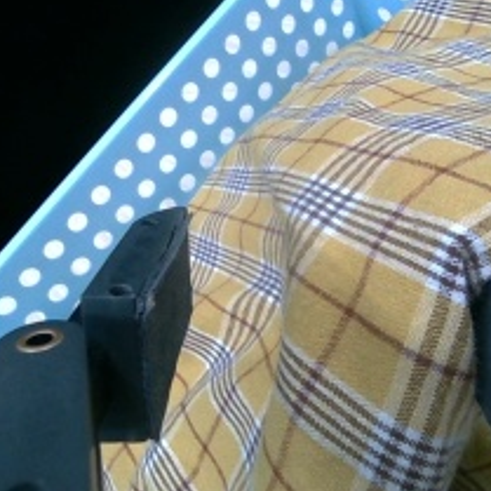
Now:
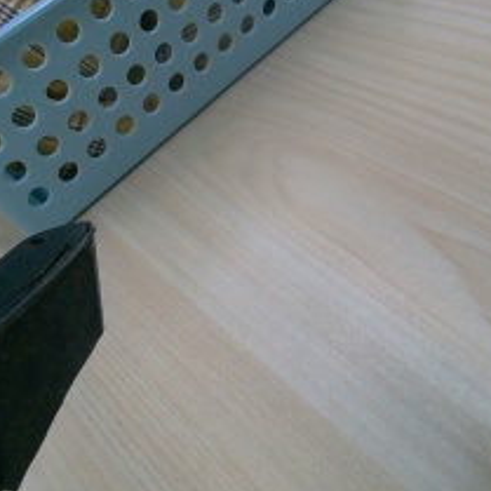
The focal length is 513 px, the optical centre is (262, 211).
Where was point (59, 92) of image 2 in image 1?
out of view
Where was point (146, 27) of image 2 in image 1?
out of view
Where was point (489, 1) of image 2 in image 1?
out of view
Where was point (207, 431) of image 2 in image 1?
out of view
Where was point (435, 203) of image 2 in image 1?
out of view
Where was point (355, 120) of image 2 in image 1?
out of view
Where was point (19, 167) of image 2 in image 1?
out of view
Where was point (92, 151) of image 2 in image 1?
out of view
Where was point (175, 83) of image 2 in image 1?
out of view
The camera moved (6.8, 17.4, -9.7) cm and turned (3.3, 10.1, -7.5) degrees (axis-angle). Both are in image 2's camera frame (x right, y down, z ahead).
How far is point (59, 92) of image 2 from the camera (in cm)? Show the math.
Same point in image 1: out of view, so can't triangulate
Depth by eye ≈ 19.1 cm
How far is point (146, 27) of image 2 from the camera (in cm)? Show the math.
Same point in image 1: out of view, so can't triangulate
Depth by eye ≈ 20.5 cm
